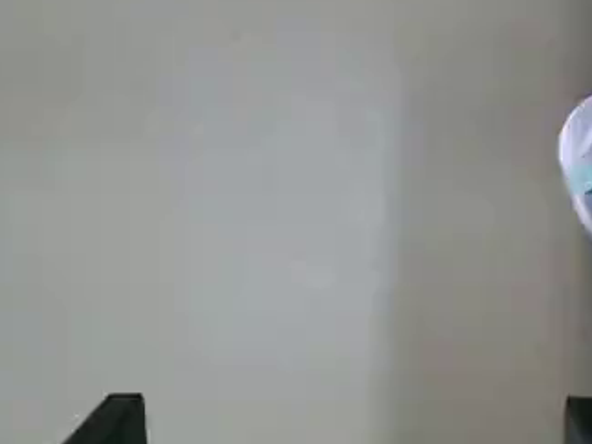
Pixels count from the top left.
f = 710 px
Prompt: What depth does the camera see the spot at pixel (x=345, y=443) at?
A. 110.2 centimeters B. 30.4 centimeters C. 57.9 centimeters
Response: C

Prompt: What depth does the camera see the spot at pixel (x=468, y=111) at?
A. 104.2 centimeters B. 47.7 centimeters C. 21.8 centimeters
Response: B

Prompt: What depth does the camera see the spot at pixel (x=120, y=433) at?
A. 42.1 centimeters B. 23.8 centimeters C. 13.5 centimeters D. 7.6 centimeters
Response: C

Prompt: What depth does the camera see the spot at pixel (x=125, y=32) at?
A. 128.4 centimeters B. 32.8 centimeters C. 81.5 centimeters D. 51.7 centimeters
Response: D

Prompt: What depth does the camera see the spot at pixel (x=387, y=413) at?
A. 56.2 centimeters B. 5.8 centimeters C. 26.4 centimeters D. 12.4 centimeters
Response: A

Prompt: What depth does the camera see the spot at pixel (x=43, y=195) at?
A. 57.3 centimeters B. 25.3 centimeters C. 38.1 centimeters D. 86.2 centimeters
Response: A

